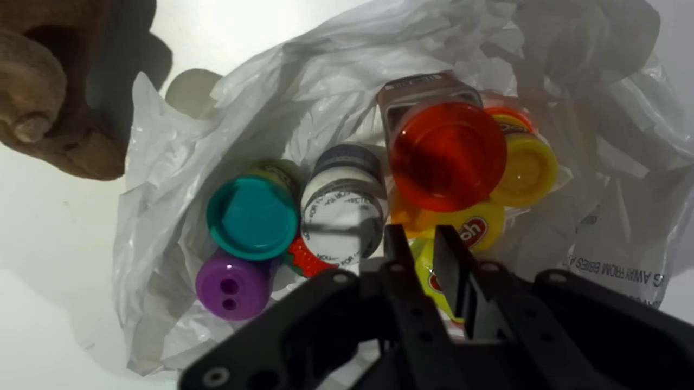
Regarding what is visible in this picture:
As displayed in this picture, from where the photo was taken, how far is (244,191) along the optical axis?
0.218 metres

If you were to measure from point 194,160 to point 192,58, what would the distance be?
0.087 m

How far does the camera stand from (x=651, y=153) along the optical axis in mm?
196

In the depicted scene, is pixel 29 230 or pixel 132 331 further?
pixel 29 230

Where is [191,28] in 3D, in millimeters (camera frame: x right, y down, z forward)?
(-93, -100, 235)

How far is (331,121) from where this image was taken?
237 millimetres

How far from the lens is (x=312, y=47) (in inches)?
7.41

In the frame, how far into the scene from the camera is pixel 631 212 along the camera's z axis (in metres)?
0.208

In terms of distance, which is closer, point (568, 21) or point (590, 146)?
point (568, 21)

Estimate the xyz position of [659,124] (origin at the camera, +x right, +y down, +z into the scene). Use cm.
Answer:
(14.7, -3.4, 18.9)

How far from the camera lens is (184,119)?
0.186 m

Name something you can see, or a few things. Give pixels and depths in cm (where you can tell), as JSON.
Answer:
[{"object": "yellow tub", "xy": [425, 268]}, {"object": "teal-lidded tub", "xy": [252, 216], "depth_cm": 22.4}]

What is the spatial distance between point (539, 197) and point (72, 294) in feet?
1.140

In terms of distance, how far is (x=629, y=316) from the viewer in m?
0.102

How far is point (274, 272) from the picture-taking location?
253mm

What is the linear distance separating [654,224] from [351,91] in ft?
0.539

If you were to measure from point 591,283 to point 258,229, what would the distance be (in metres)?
0.164
